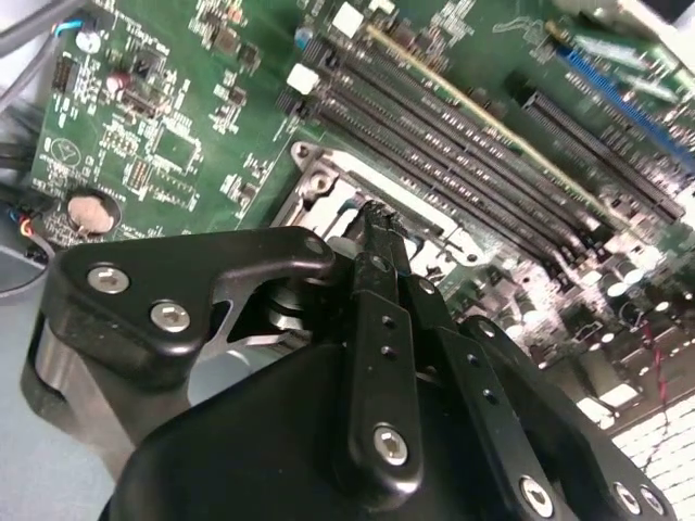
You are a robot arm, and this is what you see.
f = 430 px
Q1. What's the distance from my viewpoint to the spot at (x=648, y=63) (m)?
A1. 0.099 m

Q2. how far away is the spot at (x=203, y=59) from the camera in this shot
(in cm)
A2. 16.1 cm

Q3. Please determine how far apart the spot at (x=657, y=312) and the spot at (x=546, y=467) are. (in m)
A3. 0.170 m

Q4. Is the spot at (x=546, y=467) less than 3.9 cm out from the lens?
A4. no

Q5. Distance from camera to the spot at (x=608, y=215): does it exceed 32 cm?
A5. no

